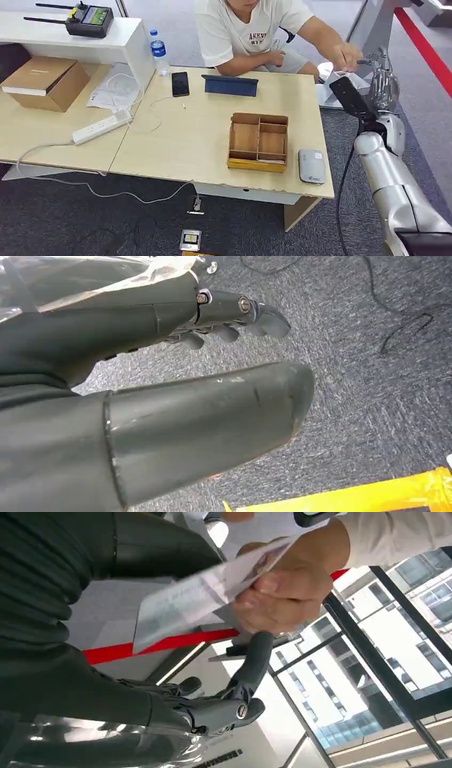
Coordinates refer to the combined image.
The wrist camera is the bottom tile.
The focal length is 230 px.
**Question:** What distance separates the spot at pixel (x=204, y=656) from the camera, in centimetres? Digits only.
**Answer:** 295.4

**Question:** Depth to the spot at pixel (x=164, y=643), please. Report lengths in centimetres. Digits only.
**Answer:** 93.4

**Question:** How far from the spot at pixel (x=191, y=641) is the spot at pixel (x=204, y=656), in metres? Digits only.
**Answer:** 1.967

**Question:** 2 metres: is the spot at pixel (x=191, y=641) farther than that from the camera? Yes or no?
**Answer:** no

